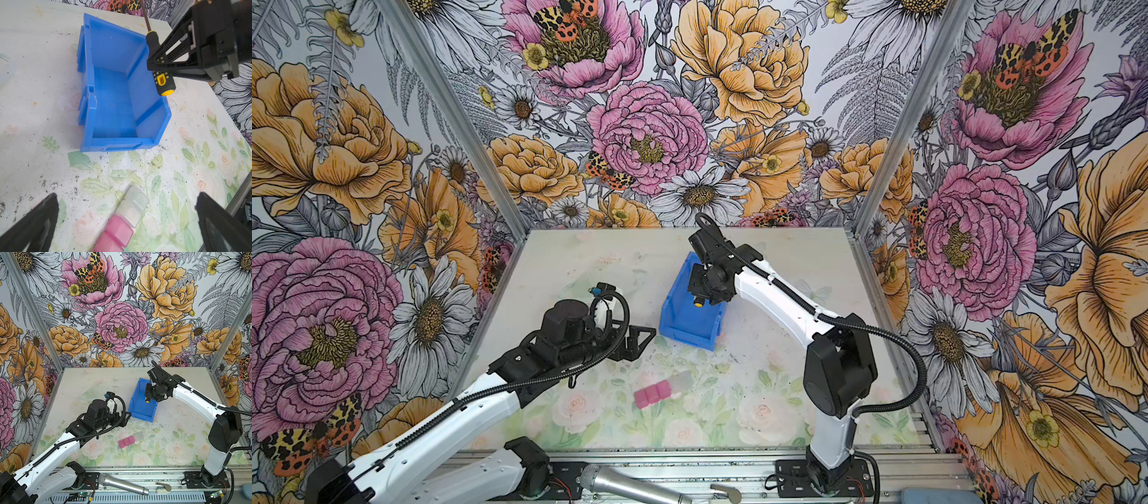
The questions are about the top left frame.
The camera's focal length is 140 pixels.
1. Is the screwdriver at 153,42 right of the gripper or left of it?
Right.
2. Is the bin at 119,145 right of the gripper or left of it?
Left.
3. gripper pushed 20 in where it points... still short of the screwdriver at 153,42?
No.
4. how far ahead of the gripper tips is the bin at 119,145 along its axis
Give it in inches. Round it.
6 in.
